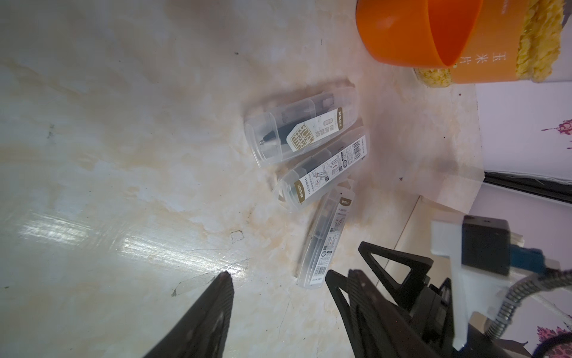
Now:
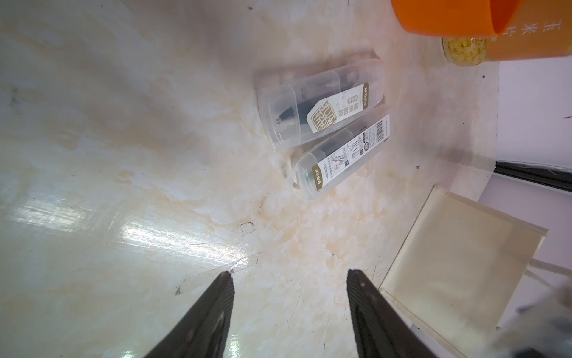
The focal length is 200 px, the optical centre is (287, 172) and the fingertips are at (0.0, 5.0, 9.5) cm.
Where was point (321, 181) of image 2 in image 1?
[303, 195]
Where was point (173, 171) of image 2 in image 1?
[172, 187]
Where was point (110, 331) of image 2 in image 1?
[114, 328]
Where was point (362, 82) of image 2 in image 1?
[336, 107]
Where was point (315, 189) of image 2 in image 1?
[298, 202]
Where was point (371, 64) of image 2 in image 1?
[344, 91]
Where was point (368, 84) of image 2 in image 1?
[342, 109]
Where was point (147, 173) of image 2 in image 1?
[150, 188]
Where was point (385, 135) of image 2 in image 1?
[363, 153]
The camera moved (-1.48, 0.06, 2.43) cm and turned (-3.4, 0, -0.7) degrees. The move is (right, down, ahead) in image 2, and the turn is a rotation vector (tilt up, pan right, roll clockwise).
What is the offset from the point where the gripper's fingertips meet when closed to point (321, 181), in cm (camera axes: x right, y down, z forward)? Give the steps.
Same point in image 1: (303, 195)
Lens distortion: small
With the camera's turn undone = (303, 195) rotated by (3.4, 0, 0.7) degrees = (303, 183)
Disparity in x = 303 - 321 = -18 px
Pixels from centre = 303 - 287 = 16 px
Depth = (focal length × move right - pixels from centre × move ahead) / disparity = (200 × (-1.48) - 16 × 2.43) / (-18) = (-296 - 38.88) / (-18) = -334.88 / (-18) = 18.6 cm
Right of the camera = (x - centre x) × depth / focal length = (321 - 287) × 18.6 / 200 = 3.2 cm
Down from the camera = (y - centre y) × depth / focal length = (181 - 172) × 18.6 / 200 = 0.8 cm
From the fingertips = (right, down, depth) - fingertips = (3.2, 0.8, 18.6) - (0.0, 5.0, 9.5) = (3.2, -4.2, 9.1) cm
Between the fingers? no
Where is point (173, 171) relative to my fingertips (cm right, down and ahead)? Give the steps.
Same point in image 1: (172, 187)
Lens distortion: small
With the camera's turn undone = (172, 187) rotated by (3.4, 0, 0.7) degrees = (172, 174)
Disparity in y = 174 - 171 = 3 px, too small to triangulate
Estimated depth ≈ 12.7 cm
Right of the camera = (x - centre x) × depth / focal length = (173 - 287) × 12.7 / 200 = -7.2 cm
Down from the camera = (y - centre y) × depth / focal length = (171 - 172) × 12.7 / 200 = -0.1 cm
From the fingertips = (right, down, depth) - fingertips = (-7.2, -0.1, 12.7) - (0.0, 5.0, 9.5) = (-7.2, -5.1, 3.2) cm
Between the fingers? no
